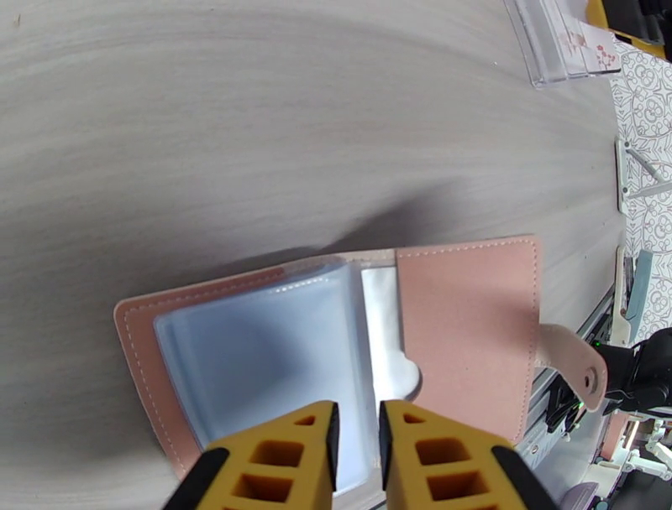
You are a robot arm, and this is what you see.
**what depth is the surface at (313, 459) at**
about 6.1 centimeters

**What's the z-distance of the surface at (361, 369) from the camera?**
about 12.4 centimeters

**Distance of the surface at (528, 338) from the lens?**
about 14.0 centimeters

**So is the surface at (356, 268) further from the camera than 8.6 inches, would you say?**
no

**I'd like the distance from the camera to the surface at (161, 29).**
about 8.6 centimeters

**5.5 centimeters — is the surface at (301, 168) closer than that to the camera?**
no

